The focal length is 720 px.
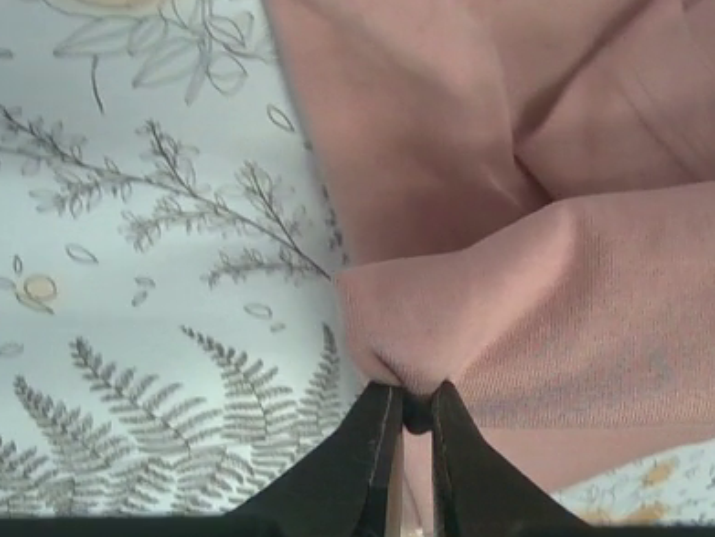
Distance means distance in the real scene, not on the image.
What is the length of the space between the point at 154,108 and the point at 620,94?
0.127 metres

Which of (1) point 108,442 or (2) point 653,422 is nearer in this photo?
(2) point 653,422

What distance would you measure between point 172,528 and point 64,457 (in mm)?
211

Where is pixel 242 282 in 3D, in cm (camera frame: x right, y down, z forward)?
(-3.3, 0.4, 21.1)

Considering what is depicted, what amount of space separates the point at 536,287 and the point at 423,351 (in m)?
0.027

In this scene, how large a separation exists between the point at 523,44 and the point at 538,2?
0.036ft

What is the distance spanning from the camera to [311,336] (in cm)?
22.9

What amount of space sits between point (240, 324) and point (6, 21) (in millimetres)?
98

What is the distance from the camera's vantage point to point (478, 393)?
14.9 centimetres

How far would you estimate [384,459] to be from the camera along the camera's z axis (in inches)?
4.08

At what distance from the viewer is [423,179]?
0.198 meters

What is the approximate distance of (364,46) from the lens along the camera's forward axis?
17.8 centimetres

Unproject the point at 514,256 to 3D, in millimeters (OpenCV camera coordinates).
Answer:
(32, -2, 143)

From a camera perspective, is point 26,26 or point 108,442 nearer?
point 26,26

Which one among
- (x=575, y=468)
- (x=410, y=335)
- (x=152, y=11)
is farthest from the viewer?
(x=575, y=468)

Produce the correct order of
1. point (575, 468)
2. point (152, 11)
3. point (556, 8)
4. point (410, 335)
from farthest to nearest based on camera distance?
point (575, 468)
point (556, 8)
point (152, 11)
point (410, 335)

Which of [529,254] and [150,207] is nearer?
[529,254]

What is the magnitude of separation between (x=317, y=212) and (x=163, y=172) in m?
0.043

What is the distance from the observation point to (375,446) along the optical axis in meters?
0.103

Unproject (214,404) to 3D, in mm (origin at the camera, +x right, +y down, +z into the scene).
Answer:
(-45, 44, 231)

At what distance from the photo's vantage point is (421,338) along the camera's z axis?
0.468 feet

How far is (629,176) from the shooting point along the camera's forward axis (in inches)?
8.35

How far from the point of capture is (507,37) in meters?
0.189
